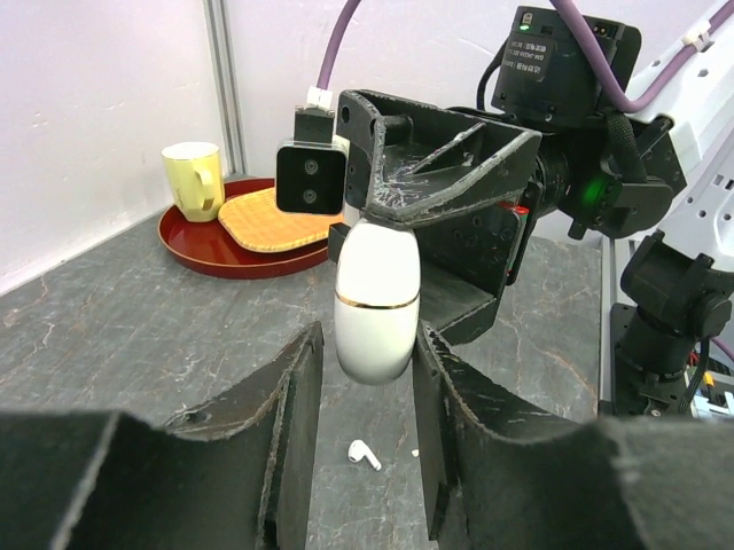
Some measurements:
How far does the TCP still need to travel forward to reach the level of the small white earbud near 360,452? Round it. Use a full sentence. The approach depth from the fingertips to the small white earbud near 360,452 is about 2 inches.
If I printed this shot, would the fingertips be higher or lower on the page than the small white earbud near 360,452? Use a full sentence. In the shot, the fingertips appear higher than the small white earbud near 360,452.
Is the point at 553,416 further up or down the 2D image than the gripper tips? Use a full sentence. The point at 553,416 is further down in the 2D image.
